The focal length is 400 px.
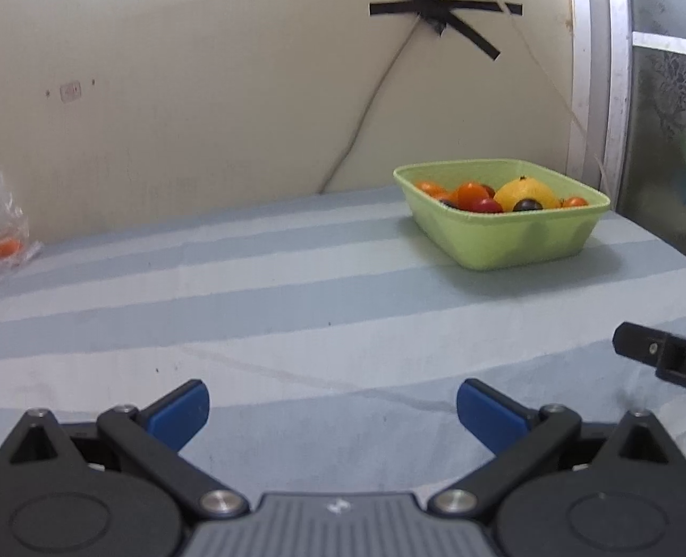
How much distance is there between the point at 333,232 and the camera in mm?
399

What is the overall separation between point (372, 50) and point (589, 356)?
441 millimetres

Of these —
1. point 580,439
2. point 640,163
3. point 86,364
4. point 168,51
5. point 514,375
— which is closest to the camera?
point 580,439

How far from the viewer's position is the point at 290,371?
0.23 meters

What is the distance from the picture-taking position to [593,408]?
0.18 meters

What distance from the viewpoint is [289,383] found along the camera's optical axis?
0.22 metres

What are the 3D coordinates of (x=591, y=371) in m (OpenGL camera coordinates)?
(0.149, -0.055, -0.199)

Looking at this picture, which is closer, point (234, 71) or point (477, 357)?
point (477, 357)

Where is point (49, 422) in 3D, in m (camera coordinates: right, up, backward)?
(-0.072, -0.035, -0.072)

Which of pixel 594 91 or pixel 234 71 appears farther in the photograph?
pixel 594 91

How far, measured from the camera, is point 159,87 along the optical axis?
432 mm

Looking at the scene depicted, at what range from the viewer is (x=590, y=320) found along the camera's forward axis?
0.24 meters

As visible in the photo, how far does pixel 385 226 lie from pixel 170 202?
1.012 feet

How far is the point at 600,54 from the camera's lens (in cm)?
44.6

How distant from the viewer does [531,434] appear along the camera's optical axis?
77 mm

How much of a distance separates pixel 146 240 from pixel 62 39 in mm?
322

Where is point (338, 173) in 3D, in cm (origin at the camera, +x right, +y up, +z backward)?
(-0.6, 14.5, -53.6)

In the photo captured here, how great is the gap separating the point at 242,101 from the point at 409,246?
29.7cm

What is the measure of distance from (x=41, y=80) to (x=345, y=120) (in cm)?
44.2

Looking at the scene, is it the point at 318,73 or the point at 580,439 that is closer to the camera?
the point at 580,439

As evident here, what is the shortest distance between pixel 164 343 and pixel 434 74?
0.47 metres

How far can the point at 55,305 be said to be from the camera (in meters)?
0.31

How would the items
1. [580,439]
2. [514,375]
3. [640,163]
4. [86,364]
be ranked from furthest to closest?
[640,163] > [86,364] > [514,375] > [580,439]
